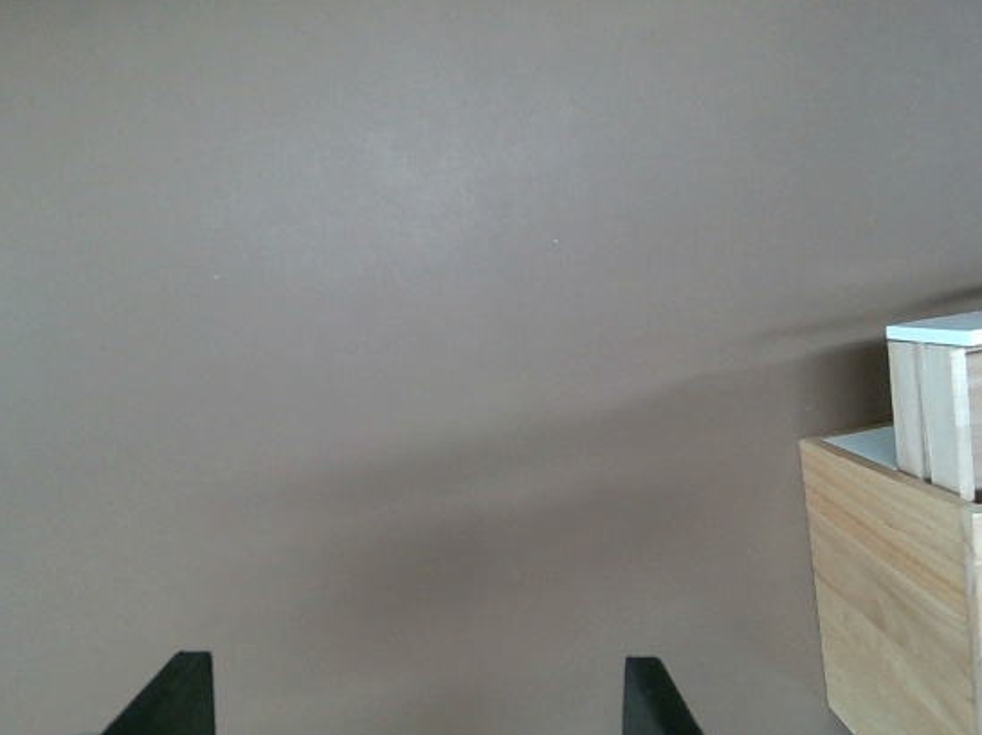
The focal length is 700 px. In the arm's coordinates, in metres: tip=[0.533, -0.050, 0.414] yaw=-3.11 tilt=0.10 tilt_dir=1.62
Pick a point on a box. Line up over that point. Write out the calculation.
Box: pixel (925, 570)
Where the gripper would land: (451, 384)
Error right in the image ≈ 0.308 m
Error up in the image ≈ -0.103 m
Image right, in the arm's axes = (cos(yaw), sin(yaw)) = (cos(-3.11), sin(-3.11)) = (-1.000, -0.032)
Image up, in the arm's axes = (-sin(yaw), cos(yaw)) = (0.032, -1.000)
Move = error right × image right + error up × image up = 0.308 × (-1.000, -0.032) + (-0.103) × (0.032, -1.000) = (-0.311, 0.093) m
Goal = tip + move = (0.533, -0.050) + (-0.311, 0.093) = (0.222, 0.043) m
Length of the move = √((-0.311)² + 0.093²) = 0.325 m
Lined up already (within 0.02 m)? 0.325 ≥ 0.02, so no
